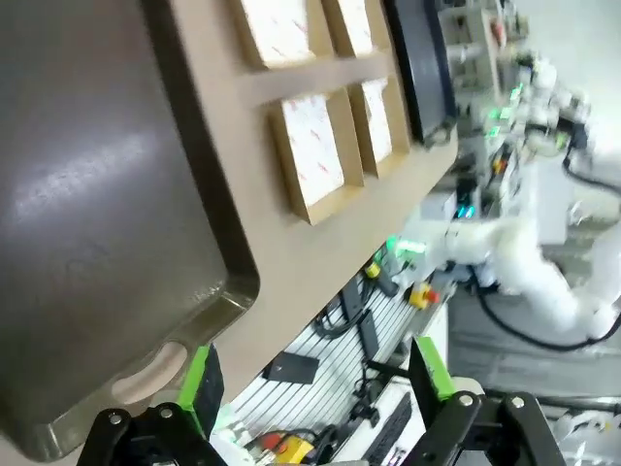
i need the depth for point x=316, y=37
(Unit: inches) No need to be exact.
The camera is 17 inches from point x=316, y=37.
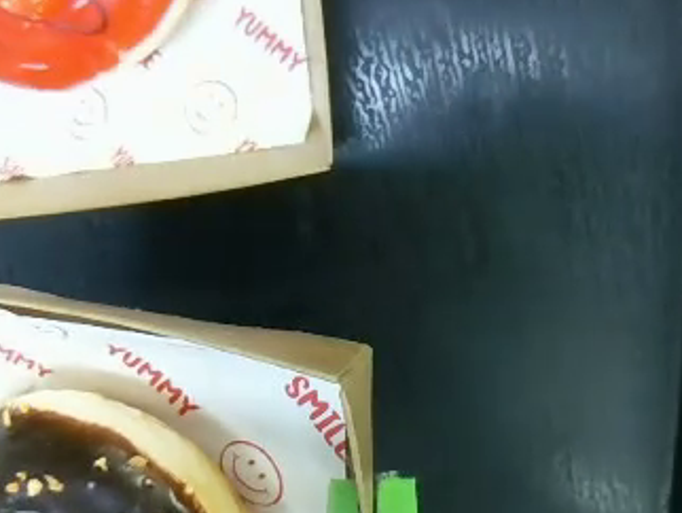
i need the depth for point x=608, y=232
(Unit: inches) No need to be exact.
The camera is 10 inches from point x=608, y=232.
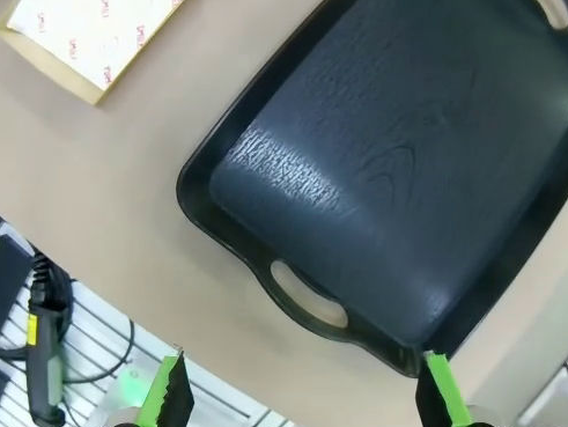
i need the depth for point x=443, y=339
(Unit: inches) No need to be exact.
The camera is 14 inches from point x=443, y=339.
